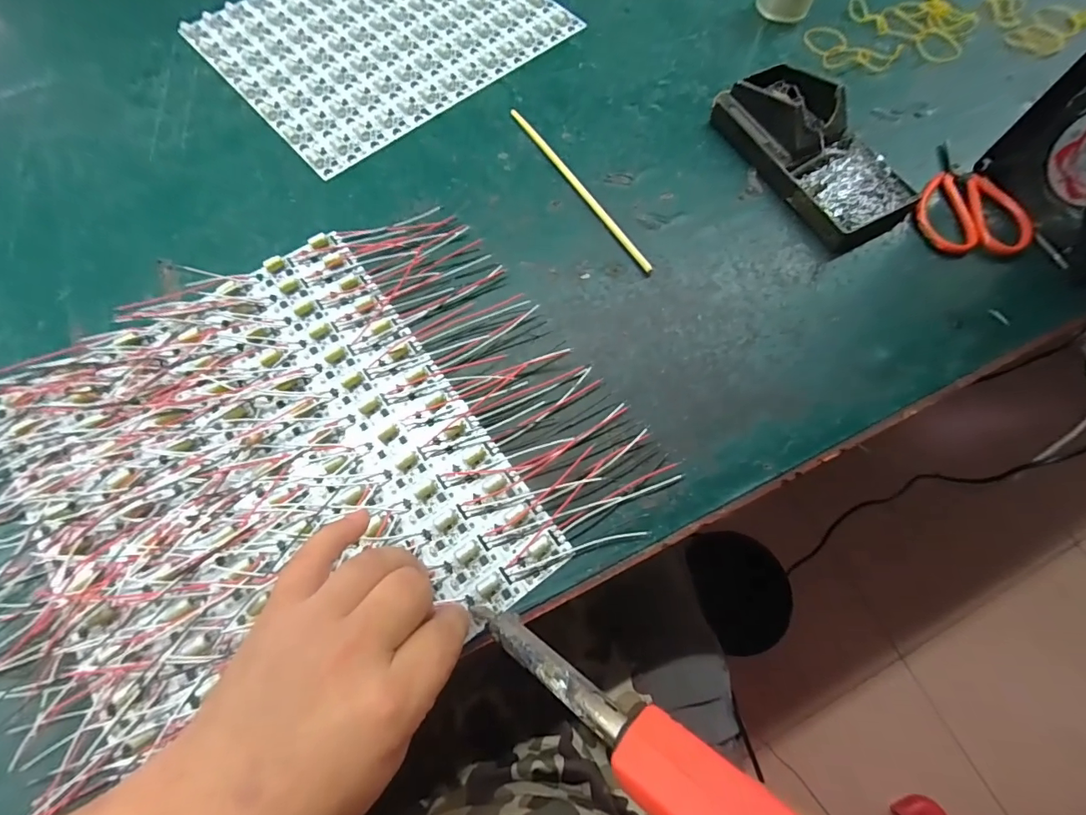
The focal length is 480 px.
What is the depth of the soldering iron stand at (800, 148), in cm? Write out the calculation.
Endpoints: (749, 75), (893, 228)
Real size ≈ 16.3 cm
Apparent size = √((893 − 749)² + (228 − 75)²) = 210 px
Distance = focal length × real size ÷ apparent size = 480 × 16.3 ÷ 210 = 37.3 cm
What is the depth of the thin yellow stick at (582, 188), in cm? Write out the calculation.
Endpoints: (512, 109), (651, 273)
Real size ≈ 16.9 cm
Apparent size = √((651 − 512)² + (273 − 109)²) = 215 px
Distance = focal length × real size ÷ apparent size = 480 × 16.9 ÷ 215 = 37.7 cm
